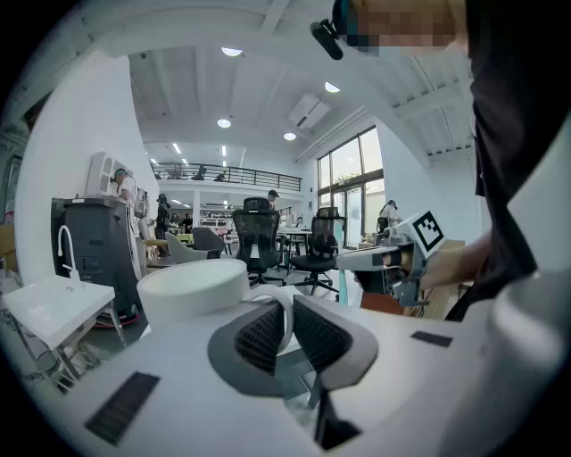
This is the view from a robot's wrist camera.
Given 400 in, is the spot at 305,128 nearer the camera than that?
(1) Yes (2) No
(1)

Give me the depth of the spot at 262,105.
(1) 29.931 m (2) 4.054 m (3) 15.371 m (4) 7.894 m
(2)

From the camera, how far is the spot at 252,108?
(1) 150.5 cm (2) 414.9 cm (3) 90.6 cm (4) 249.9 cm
(2)

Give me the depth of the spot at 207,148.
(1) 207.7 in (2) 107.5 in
(1)

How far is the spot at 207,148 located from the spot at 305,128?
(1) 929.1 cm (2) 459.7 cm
(2)

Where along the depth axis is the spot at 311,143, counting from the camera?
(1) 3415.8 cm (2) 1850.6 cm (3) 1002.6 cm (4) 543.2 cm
(4)

